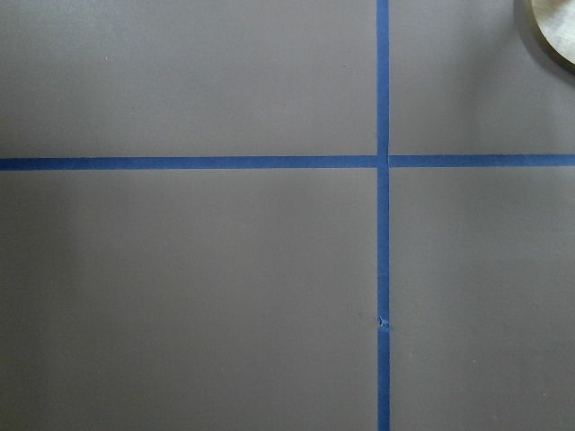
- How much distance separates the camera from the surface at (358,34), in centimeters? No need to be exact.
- approx. 34 centimeters
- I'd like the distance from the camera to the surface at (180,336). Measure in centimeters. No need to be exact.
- approx. 34 centimeters
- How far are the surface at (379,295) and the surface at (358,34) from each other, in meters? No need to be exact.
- approx. 0.21 meters
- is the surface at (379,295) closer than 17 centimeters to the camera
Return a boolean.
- false
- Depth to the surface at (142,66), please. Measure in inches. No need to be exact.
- approx. 13 inches
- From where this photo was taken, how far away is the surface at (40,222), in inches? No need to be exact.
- approx. 13 inches
